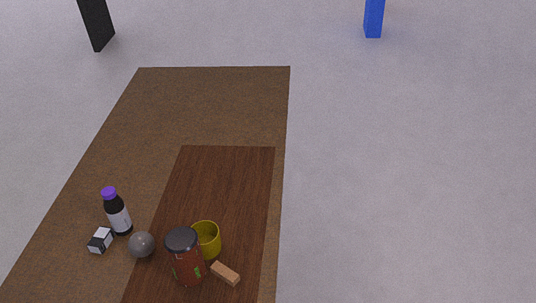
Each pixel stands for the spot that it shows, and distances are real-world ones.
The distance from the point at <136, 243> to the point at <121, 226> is 3.4 in.
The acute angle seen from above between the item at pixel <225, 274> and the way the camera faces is 51 degrees.
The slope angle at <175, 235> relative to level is 0 degrees.
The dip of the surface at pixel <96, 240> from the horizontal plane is 0 degrees.
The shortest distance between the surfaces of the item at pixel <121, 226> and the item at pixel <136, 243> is 1.7 in.
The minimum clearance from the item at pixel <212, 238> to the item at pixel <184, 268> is 0.2 in.
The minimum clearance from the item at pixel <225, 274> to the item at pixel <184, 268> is 0.3 in.
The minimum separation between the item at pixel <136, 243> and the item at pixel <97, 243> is 2.4 in.
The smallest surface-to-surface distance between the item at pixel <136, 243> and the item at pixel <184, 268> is 2.6 in.
